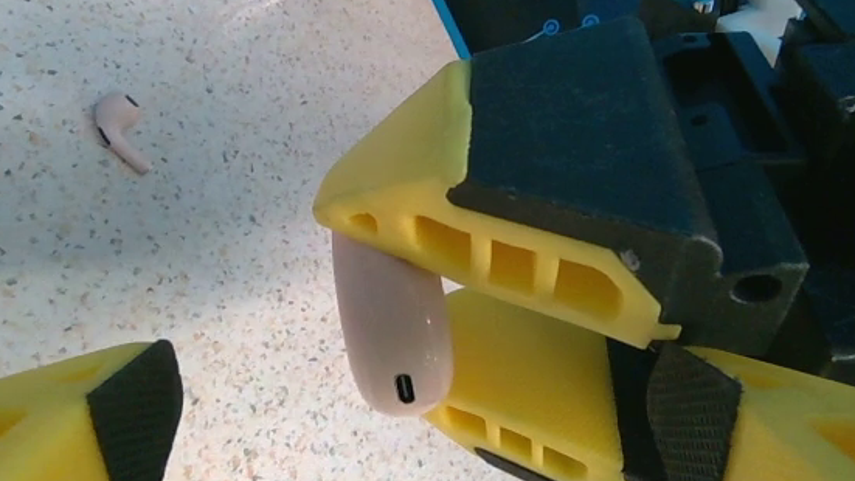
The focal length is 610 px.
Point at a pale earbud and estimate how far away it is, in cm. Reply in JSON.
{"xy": [115, 114], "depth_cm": 22.8}
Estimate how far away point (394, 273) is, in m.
0.108
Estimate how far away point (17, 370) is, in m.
0.170
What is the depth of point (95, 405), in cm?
7.4
